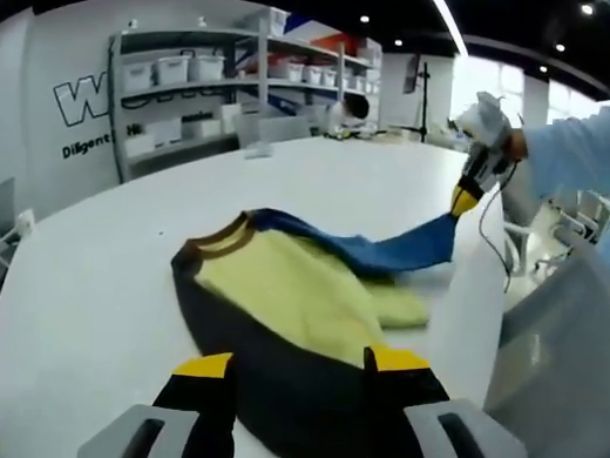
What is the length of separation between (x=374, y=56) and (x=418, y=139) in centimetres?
314.7

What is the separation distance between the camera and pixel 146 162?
2093 mm

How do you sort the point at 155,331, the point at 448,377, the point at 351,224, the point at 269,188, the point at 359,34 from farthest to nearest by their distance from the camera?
the point at 359,34 > the point at 269,188 > the point at 351,224 > the point at 155,331 > the point at 448,377

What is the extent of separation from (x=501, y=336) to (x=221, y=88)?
3250 mm

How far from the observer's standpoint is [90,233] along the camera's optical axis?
456mm

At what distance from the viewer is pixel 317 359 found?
20.3 cm

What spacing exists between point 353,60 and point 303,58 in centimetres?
79.5

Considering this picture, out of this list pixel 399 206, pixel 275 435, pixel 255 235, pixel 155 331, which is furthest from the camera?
pixel 399 206

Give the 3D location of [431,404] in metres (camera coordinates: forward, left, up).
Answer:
(0.054, -0.038, -0.052)

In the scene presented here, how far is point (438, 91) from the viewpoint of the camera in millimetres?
4343

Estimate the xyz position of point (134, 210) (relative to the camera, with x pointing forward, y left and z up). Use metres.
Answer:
(0.565, 0.466, 0.053)

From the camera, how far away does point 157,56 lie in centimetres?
181.8

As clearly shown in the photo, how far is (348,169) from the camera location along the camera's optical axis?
34.08 inches

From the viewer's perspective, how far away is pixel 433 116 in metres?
4.58

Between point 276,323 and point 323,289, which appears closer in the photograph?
point 276,323

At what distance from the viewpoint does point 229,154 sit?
1.12m

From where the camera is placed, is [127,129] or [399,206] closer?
[399,206]

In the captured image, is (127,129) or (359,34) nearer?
(127,129)

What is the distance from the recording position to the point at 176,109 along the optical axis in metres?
2.25

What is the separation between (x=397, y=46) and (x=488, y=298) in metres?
6.35

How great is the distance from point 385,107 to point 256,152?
16.915 feet

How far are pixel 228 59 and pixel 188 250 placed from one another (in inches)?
121.45

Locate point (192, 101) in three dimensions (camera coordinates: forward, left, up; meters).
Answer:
(2.367, 1.270, 1.460)
